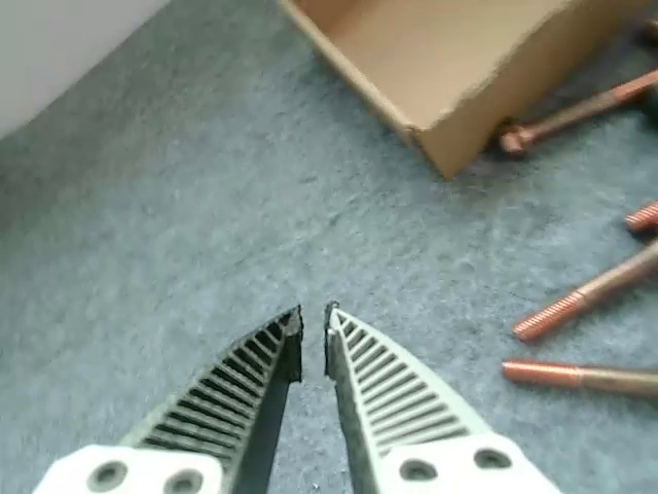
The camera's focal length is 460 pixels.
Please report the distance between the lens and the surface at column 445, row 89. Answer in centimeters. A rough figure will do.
Roughly 25 centimeters from the viewpoint.
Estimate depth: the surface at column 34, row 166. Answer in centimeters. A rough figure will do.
Approximately 48 centimeters.
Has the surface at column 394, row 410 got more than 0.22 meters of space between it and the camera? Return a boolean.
False
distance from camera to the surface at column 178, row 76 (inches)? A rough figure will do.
Roughly 15 inches from the viewpoint.
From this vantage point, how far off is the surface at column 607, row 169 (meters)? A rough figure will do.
The camera is 0.20 meters from the surface at column 607, row 169.
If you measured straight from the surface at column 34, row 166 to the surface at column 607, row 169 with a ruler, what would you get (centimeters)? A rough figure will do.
Looks like 51 centimeters.
